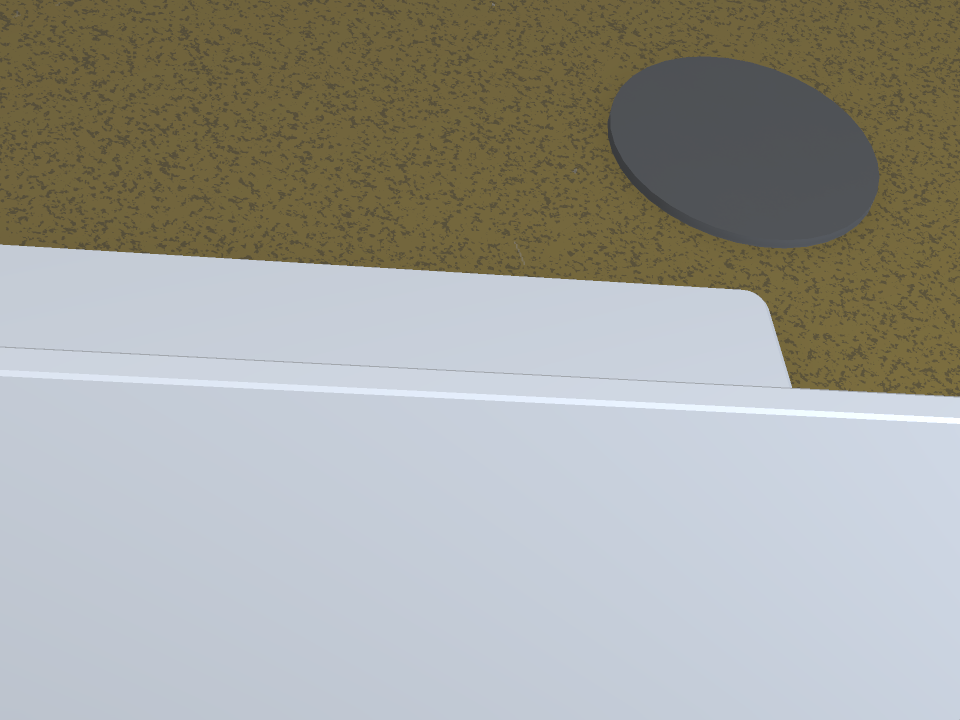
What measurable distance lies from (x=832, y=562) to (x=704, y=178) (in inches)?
12.92

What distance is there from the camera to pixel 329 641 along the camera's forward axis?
0.738m

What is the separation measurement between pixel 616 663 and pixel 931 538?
0.094 m

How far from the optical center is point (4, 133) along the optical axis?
0.980 meters

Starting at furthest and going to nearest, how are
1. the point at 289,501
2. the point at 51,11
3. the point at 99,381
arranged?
1. the point at 51,11
2. the point at 289,501
3. the point at 99,381

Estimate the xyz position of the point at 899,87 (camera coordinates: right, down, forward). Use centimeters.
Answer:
(16.3, -10.6, 111.0)

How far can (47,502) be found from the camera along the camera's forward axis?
670mm

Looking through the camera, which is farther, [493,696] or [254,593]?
[493,696]

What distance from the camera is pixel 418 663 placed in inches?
29.64

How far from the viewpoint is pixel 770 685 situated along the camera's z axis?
783 mm

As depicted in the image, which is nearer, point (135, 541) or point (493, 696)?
point (135, 541)

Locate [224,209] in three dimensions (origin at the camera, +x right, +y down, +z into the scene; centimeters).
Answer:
(-8.7, -5.1, 97.6)

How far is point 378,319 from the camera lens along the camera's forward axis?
0.935 metres

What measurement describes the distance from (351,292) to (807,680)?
23.4 centimetres

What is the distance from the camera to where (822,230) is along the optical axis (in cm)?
103.0

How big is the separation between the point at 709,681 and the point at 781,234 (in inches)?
11.14

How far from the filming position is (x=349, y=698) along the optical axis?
76.5cm
